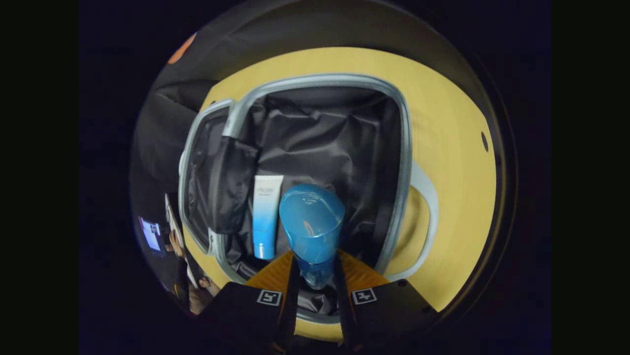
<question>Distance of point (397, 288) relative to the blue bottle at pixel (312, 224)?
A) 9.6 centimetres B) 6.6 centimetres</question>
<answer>B)</answer>
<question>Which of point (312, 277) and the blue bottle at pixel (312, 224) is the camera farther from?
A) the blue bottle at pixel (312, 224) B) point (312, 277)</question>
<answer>B)</answer>
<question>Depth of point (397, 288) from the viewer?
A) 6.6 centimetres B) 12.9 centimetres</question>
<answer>A)</answer>
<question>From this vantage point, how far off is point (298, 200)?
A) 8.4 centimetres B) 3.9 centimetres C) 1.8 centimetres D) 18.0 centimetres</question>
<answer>A)</answer>
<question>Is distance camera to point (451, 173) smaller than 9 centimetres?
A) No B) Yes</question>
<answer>A)</answer>
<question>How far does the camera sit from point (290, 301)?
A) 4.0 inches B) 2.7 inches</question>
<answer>B)</answer>
